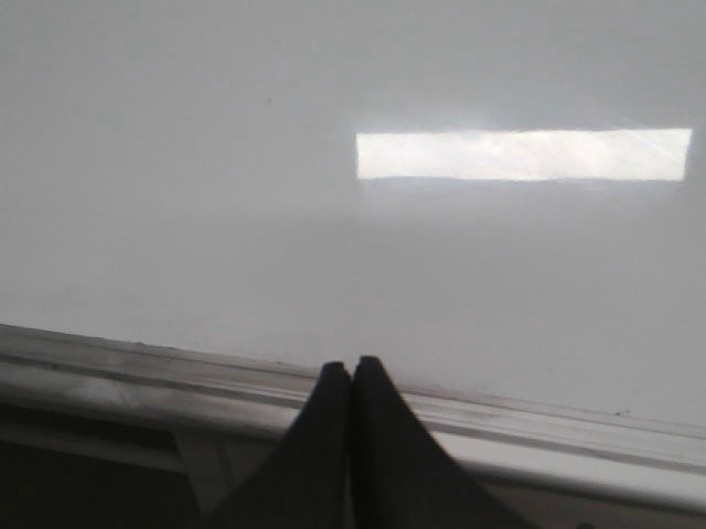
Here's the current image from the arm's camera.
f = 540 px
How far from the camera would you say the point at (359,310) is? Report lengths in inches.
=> Approx. 6.5 in
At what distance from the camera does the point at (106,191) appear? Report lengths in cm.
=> Approx. 18.5 cm
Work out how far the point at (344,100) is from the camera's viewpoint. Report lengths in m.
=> Approx. 0.182 m
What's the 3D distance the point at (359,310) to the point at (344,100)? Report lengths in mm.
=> Approx. 71 mm
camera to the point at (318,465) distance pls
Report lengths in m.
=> Approx. 0.074 m
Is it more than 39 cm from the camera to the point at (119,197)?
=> No
